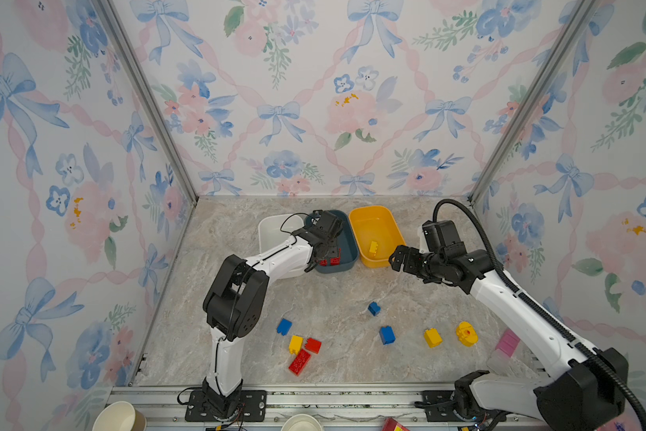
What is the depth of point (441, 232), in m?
0.619
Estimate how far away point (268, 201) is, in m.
1.223
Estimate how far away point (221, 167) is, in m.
1.152
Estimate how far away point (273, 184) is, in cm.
122.4
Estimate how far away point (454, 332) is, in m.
0.880
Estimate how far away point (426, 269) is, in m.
0.685
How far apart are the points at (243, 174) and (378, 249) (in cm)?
60.6
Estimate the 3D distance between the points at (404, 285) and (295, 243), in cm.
49.4
